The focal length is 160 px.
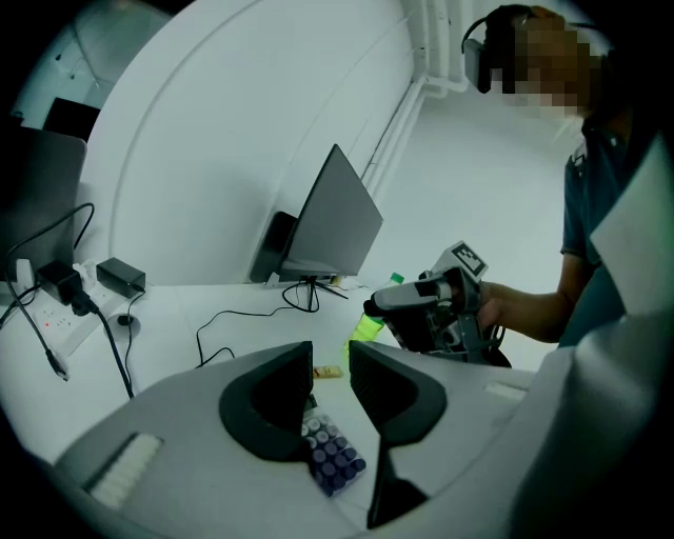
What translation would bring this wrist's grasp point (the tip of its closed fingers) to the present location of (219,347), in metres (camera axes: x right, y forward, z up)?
(-0.211, 0.114, -0.087)

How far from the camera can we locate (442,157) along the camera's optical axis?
3.318 ft

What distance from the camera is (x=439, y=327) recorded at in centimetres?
19.9

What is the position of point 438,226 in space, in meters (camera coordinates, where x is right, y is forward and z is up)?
(0.771, 1.052, 0.309)

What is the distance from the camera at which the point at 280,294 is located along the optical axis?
1.726 feet

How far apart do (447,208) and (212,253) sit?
1417 millimetres

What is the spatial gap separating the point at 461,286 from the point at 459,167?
1.43 metres

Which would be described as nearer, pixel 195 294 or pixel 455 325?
pixel 455 325

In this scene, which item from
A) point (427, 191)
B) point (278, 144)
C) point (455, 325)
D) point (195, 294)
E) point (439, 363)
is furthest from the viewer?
point (427, 191)

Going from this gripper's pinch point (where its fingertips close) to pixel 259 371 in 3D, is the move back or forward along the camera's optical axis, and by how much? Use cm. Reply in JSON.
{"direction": "back", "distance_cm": 4.5}

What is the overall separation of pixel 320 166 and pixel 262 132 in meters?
0.31

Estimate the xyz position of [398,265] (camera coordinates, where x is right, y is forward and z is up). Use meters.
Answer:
(0.485, 1.178, 0.016)

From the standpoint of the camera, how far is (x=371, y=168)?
944 mm

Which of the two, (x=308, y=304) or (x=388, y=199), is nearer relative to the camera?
(x=308, y=304)

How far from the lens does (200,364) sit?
0.17 meters

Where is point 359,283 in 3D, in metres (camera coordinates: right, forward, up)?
(0.194, 1.276, -0.129)

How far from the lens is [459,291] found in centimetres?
17.7

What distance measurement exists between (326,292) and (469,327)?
0.64 metres

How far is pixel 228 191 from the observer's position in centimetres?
36.8

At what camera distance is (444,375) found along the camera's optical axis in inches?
2.14

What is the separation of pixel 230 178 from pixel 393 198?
114.8 cm

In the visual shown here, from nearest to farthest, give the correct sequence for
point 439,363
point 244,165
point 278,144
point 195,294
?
point 439,363
point 195,294
point 244,165
point 278,144

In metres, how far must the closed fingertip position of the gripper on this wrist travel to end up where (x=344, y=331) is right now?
0.42

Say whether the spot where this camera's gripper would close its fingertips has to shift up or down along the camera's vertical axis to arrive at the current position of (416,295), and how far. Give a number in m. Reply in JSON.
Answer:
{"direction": "up", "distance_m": 0.021}

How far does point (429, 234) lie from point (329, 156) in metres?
1.03

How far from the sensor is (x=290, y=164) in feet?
1.66

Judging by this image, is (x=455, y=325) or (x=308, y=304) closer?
(x=455, y=325)
